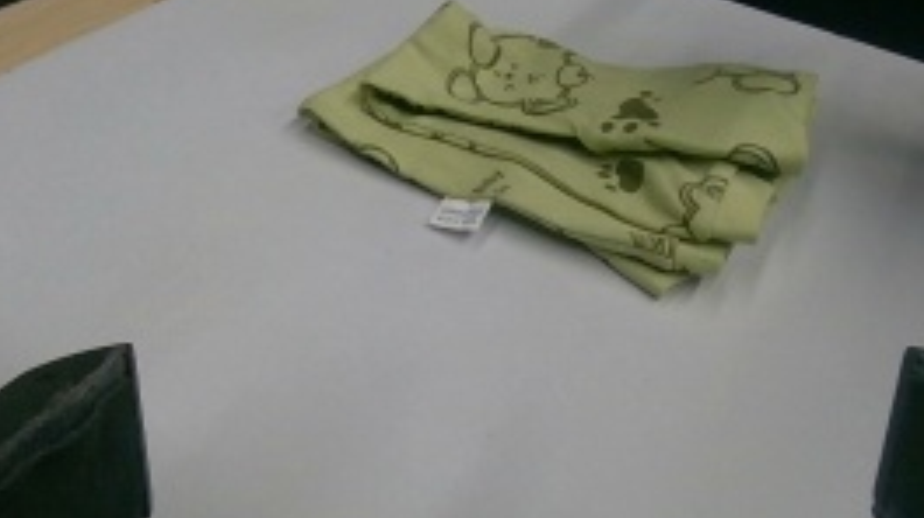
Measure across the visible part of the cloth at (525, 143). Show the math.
True size ≈ 23.8 cm
Endpoints: (307, 100), (777, 193)
Size in the image = √((777 - 307)² + (193 - 100)²) = 479 px
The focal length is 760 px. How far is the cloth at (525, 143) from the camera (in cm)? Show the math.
Depth = focal length · true size / size in the image = 760 · 23.8 / 479 = 37.8 cm
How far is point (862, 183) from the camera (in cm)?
42.7
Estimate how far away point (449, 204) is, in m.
0.367
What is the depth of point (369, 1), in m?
0.506
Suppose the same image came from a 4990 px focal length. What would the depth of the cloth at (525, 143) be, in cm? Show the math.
Depth = focal length · true size / size in the image = 4990 · 23.8 / 479 = 247.9 cm
